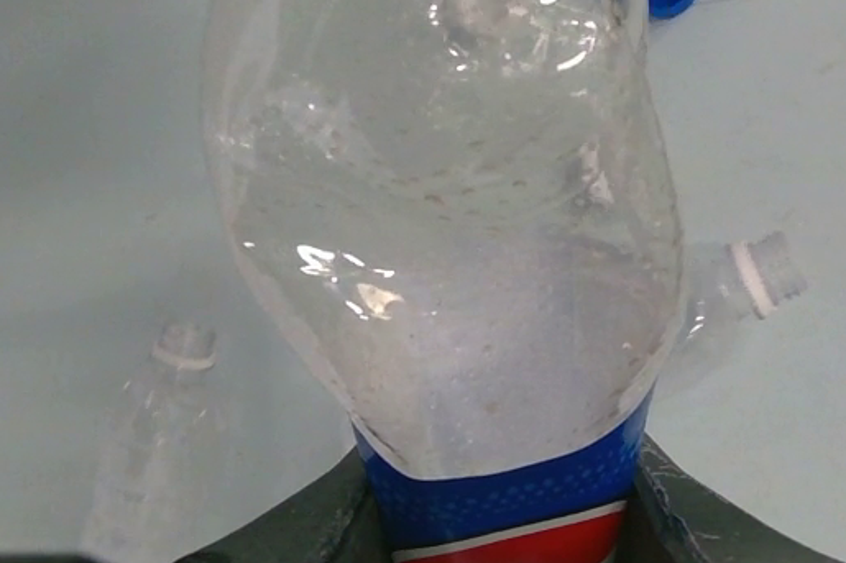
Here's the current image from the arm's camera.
After a horizontal flip (left swapped with right), which half of the image would the white cap seen at x=771, y=279 be in, right or left?
Answer: Left.
To centre the white cap seen at x=771, y=279 in the photo, should the camera be panned left or right?
Answer: Right.
